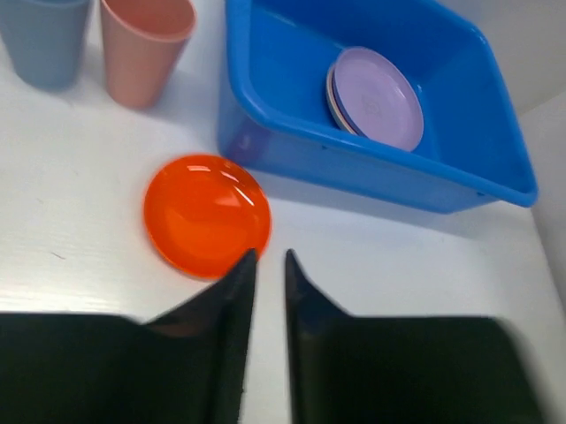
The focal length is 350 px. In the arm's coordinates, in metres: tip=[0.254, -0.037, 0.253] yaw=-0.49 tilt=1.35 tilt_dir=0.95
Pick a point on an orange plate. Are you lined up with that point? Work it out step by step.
Orange plate: at (207, 214)
Going straight down, the gripper lands at: (154, 320)
Error right in the picture ≈ 0.040 m
Error up in the picture ≈ 0.122 m
Picture right, in the arm's axes = (cos(yaw), sin(yaw)) = (cos(-0.49), sin(-0.49)) = (0.882, -0.471)
Picture up, in the arm's axes = (-sin(yaw), cos(yaw)) = (0.471, 0.882)
Move = error right · picture right + error up · picture up = 0.040 · (0.882, -0.471) + 0.122 · (0.471, 0.882) = (0.093, 0.089) m
Target = tip + move = (0.254, -0.037) + (0.093, 0.089) = (0.347, 0.052) m
Length of the move = √(0.093² + 0.089²) = 0.129 m
Lined up (within 0.02 m)? 0.129 ≥ 0.02, so no
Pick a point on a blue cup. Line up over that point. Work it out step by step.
Blue cup: at (42, 31)
Going straight down, the gripper lands at: (154, 320)
Error right in the picture ≈ -0.146 m
Error up in the picture ≈ 0.219 m
Picture right, in the arm's axes = (cos(yaw), sin(yaw)) = (cos(-0.49), sin(-0.49)) = (0.882, -0.471)
Picture up, in the arm's axes = (-sin(yaw), cos(yaw)) = (0.471, 0.882)
Move = error right · picture right + error up · picture up = -0.146 · (0.882, -0.471) + 0.219 · (0.471, 0.882) = (-0.026, 0.262) m
Target = tip + move = (0.254, -0.037) + (-0.026, 0.262) = (0.228, 0.225) m
Length of the move = √((-0.026)² + 0.262²) = 0.263 m
Lined up before moving (within 0.02 m)? 0.263 ≥ 0.02, so no
